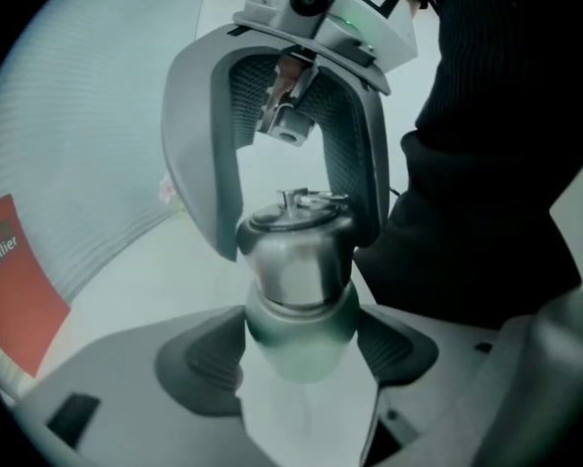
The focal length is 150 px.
pixel (183, 235) distance from lens:
415 millimeters
less depth (pixel (394, 112) vs pixel (247, 278)):
pixel (247, 278)
camera range to the cup at (300, 338):
72 millimeters
pixel (288, 338) depth from viewpoint:
72 millimeters
depth of pixel (277, 337):
74 millimeters
